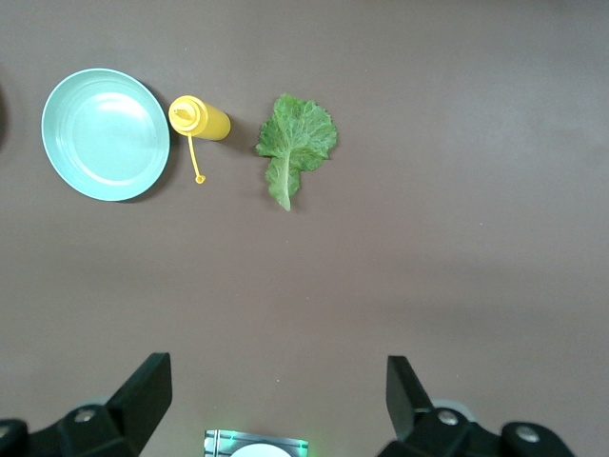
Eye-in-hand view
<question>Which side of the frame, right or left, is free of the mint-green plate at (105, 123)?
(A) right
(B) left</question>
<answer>(A) right</answer>
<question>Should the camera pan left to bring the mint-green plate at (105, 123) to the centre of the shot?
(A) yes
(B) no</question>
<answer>(A) yes</answer>
